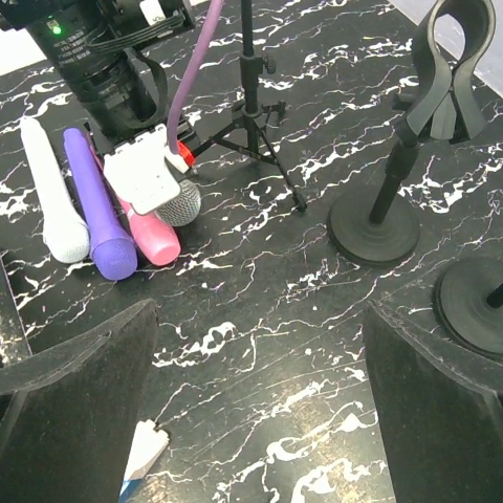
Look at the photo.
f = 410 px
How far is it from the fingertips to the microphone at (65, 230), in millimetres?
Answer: approx. 381 mm
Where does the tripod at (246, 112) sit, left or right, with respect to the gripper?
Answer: left
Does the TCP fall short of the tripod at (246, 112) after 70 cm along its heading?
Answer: no
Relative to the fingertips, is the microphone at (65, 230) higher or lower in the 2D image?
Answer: higher
